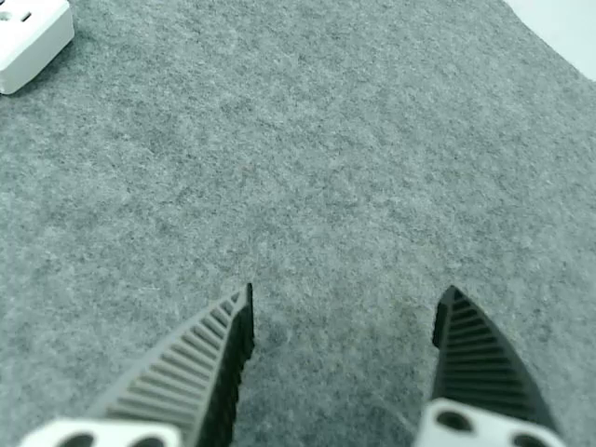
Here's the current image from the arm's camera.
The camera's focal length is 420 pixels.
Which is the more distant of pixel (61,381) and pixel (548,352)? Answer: Pixel (548,352).
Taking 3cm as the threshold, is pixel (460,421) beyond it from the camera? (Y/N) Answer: Y.
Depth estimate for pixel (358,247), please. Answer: Around 19.9cm.
